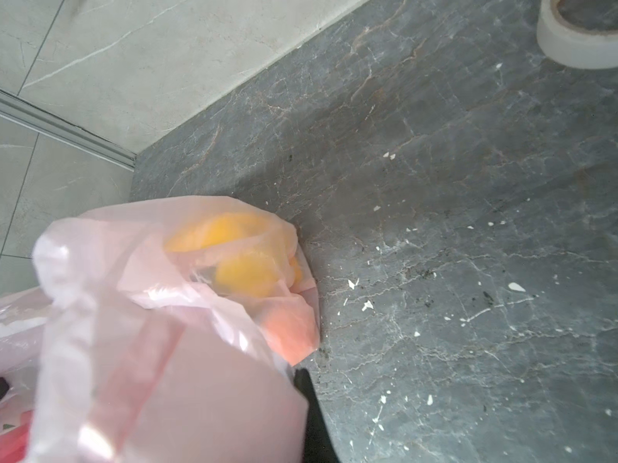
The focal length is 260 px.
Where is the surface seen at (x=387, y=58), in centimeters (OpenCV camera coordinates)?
(8.8, -18.4, 29.9)

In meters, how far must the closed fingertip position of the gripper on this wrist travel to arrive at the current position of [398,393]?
0.17

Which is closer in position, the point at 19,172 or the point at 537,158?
the point at 537,158

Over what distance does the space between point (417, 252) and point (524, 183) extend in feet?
0.30

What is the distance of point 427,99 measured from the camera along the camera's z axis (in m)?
0.26

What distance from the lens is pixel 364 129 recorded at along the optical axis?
294mm

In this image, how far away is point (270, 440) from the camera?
6.1cm

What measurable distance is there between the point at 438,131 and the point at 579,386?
20.1 cm

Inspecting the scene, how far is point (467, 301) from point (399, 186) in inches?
4.34

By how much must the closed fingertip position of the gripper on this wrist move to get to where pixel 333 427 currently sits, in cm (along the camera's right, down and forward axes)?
(2.8, 12.0, 14.8)

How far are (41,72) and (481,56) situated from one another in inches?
27.80

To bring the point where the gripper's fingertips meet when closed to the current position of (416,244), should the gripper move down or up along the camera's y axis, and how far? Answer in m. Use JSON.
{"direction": "up", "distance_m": 0.039}

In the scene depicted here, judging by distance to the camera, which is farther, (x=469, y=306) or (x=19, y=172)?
(x=19, y=172)

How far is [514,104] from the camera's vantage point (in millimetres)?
222

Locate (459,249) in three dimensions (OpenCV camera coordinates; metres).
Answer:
(0.123, 0.014, 0.220)

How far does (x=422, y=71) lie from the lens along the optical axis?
272 millimetres

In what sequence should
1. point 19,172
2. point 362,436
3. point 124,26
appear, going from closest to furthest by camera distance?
point 362,436
point 124,26
point 19,172

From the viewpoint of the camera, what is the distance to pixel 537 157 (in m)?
0.21

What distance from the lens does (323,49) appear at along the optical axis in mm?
358

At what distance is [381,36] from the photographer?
12.18 inches

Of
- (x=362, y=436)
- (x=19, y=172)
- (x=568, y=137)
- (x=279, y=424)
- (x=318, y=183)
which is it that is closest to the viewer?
(x=279, y=424)

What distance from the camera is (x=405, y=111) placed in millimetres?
272

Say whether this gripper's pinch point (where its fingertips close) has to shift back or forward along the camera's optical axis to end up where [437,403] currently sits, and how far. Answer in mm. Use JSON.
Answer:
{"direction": "forward", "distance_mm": 111}

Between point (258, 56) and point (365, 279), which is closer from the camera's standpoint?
point (365, 279)

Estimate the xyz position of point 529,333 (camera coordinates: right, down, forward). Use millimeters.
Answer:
(151, 66, 186)

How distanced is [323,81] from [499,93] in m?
0.20

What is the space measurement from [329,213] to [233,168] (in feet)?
0.67
